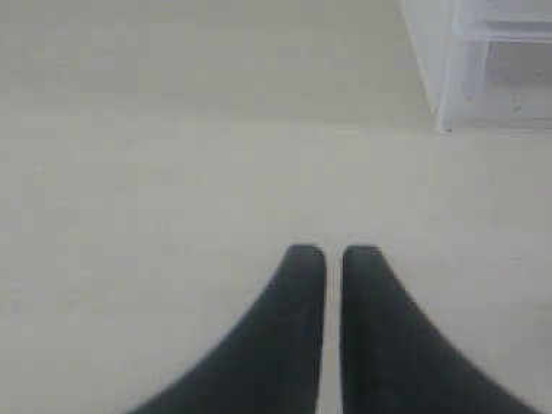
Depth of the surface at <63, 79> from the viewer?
52.7 cm
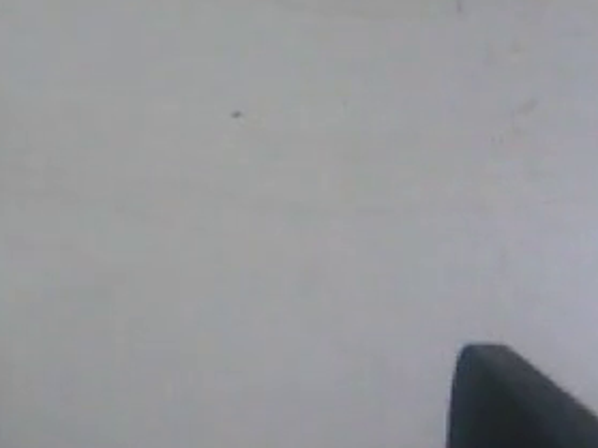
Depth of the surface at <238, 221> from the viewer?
20.5 cm
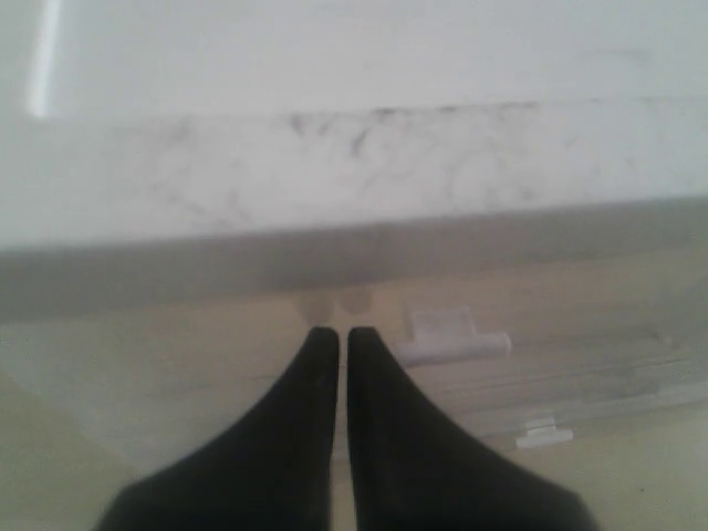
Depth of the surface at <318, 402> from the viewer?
8.4 cm
